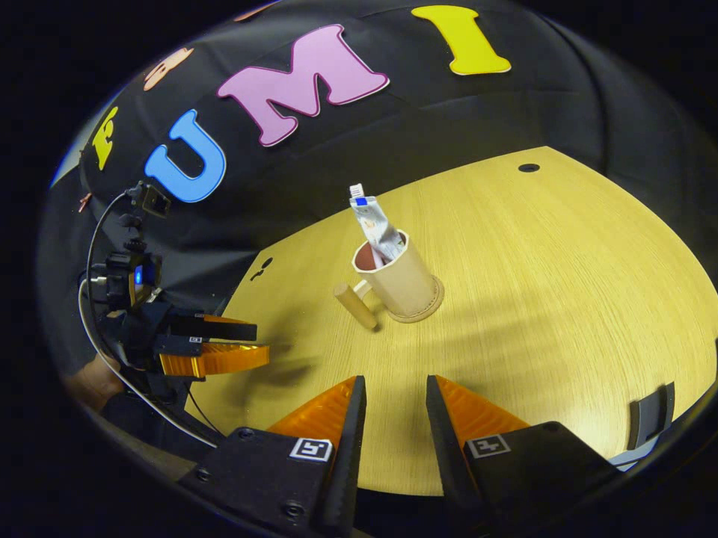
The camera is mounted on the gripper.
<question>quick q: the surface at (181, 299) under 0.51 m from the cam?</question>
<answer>No.</answer>
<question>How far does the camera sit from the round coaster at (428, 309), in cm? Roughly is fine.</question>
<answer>30</answer>
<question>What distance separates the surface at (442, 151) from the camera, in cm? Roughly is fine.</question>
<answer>54</answer>
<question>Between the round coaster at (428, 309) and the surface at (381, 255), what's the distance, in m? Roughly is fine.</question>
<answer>0.10</answer>
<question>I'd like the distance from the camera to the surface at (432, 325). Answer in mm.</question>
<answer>282</answer>
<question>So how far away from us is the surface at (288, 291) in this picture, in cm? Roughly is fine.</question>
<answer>57</answer>
